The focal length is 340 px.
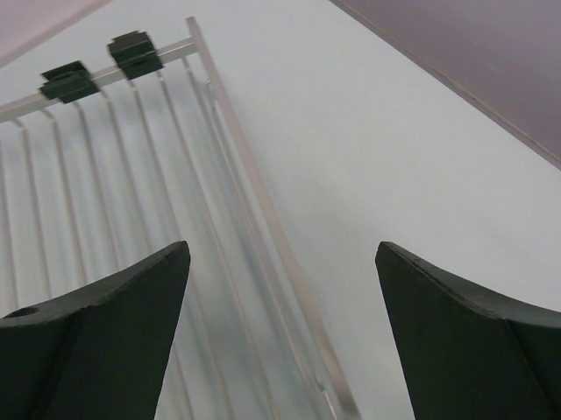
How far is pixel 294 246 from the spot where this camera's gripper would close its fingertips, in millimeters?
117

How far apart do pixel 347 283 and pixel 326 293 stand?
0.058 ft

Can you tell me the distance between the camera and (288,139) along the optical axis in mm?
301

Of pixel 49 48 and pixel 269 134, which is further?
pixel 49 48

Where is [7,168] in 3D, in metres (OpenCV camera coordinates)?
(-0.251, -0.040, 0.307)

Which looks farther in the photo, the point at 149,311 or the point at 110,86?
the point at 110,86

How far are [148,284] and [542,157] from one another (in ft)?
1.052

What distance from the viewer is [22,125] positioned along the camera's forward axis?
1.021 feet

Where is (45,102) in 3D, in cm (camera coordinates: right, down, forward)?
(-18.4, -8.5, 26.0)

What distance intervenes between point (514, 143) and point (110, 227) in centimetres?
34.6

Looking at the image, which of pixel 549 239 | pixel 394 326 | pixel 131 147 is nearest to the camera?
pixel 394 326

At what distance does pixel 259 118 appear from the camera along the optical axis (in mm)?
311

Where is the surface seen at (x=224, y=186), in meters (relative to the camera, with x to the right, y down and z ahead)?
(-0.050, -0.022, 0.287)

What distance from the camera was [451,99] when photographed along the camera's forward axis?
308 millimetres

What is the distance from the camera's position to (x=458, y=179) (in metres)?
0.279

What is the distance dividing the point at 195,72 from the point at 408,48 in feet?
0.689

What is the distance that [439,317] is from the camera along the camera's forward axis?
0.298 ft

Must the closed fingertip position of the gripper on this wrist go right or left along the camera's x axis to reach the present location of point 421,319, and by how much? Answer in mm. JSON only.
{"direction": "right", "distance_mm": 43}

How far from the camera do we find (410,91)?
31.3 cm

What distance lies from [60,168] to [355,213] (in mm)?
257

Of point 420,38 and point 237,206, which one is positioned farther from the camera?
point 420,38

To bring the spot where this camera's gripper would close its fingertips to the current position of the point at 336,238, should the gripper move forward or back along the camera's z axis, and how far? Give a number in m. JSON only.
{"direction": "forward", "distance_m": 0.117}

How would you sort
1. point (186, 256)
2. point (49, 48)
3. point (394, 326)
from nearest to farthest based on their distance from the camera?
point (394, 326)
point (186, 256)
point (49, 48)

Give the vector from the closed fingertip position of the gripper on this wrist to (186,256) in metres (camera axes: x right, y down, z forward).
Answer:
(-0.042, 0.003, 0.001)

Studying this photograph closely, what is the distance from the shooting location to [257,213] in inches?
10.86

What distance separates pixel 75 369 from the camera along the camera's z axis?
0.071 metres

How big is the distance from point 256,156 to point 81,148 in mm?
159
